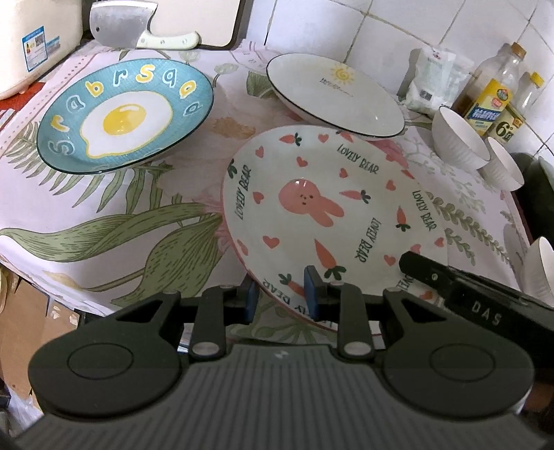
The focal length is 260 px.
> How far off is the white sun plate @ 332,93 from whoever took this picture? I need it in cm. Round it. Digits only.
37
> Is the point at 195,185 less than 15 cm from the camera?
no
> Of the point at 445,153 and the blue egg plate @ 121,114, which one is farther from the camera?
point at 445,153
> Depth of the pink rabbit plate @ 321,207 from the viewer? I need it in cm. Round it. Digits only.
23
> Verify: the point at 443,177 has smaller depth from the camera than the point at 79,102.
no
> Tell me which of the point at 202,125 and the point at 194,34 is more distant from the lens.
point at 194,34
